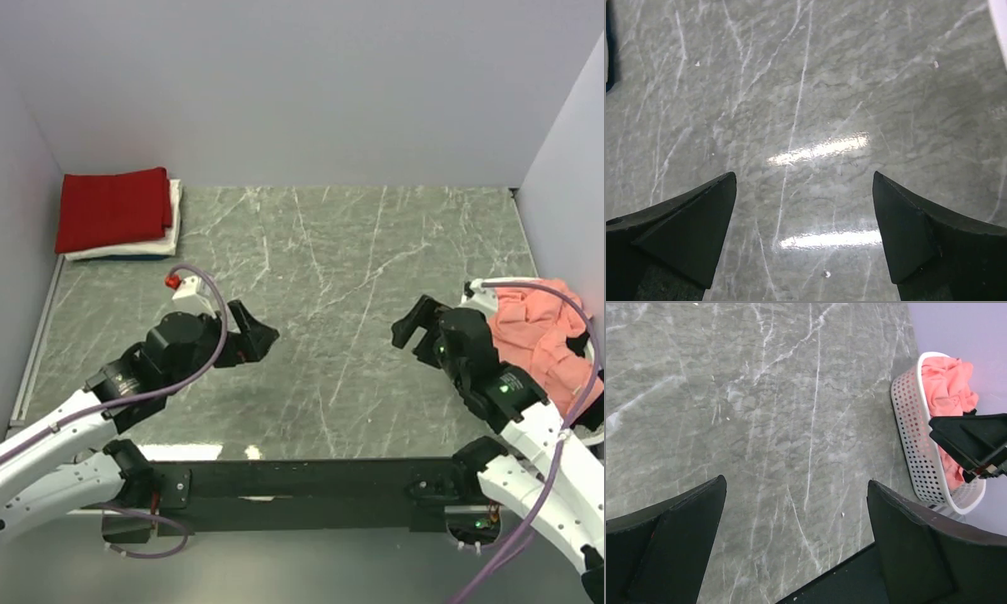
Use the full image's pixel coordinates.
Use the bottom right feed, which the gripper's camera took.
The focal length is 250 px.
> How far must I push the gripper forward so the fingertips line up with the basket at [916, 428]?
~11.2 inches
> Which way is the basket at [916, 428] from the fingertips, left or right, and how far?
9.1 inches to the right
